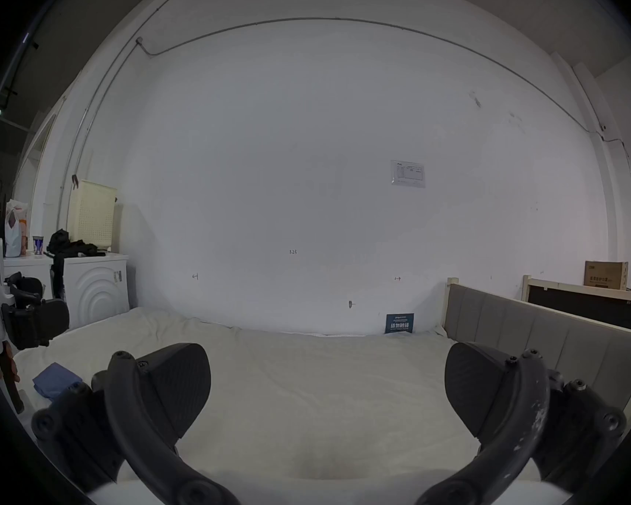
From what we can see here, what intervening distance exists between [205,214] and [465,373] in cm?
139.9

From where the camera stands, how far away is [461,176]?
1126 mm

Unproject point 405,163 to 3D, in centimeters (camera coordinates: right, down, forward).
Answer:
(55.9, -55.3, 114.6)

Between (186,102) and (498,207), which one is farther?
(186,102)

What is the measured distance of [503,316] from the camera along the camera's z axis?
578 mm

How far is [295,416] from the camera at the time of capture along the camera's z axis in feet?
1.574

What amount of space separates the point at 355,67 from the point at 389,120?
54.1 centimetres

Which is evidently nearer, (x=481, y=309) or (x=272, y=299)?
(x=481, y=309)

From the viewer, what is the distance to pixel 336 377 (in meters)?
0.695

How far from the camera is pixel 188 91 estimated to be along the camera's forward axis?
1189 millimetres

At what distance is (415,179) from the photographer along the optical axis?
45.12 inches

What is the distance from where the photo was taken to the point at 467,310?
839 millimetres

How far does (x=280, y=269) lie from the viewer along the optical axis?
1.184 meters

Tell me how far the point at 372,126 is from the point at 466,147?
72.4cm

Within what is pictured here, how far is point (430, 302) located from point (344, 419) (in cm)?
93.9

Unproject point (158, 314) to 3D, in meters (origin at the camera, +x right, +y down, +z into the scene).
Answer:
(-0.996, 0.396, 1.053)

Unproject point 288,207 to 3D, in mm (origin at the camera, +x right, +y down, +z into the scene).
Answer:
(-154, -255, 1178)

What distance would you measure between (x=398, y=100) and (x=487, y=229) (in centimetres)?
110.4

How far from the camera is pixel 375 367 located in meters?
0.752

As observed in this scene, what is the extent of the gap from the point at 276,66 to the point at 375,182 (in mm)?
1187

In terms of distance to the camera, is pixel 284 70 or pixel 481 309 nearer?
pixel 481 309
